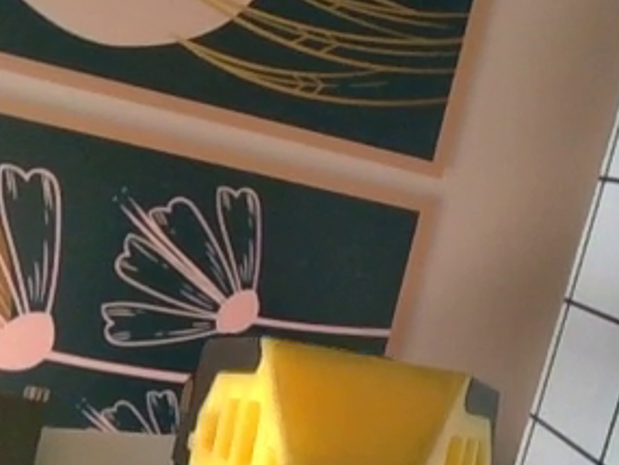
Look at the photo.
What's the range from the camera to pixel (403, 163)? 726 mm
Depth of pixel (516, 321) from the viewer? 755 mm
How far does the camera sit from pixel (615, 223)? 644 mm
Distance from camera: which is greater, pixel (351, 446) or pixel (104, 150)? Pixel (104, 150)
